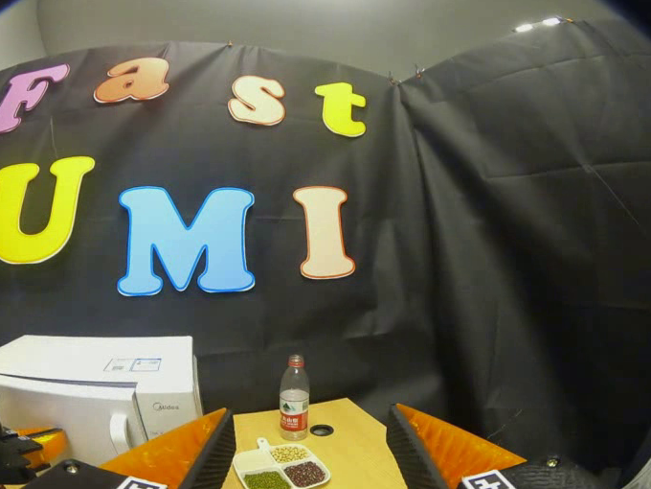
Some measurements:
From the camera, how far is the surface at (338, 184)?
Seen from the camera, the surface at (338, 184) lies at a depth of 36.6 in.
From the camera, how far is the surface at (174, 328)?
Seen from the camera, the surface at (174, 328) lies at a depth of 25.4 in.
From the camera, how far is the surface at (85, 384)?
Seen from the camera, the surface at (85, 384) lies at a depth of 10.7 in.
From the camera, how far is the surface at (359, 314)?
Seen from the camera, the surface at (359, 314) lies at a depth of 34.5 in.
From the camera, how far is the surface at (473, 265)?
Seen from the camera, the surface at (473, 265) lies at a depth of 32.7 in.
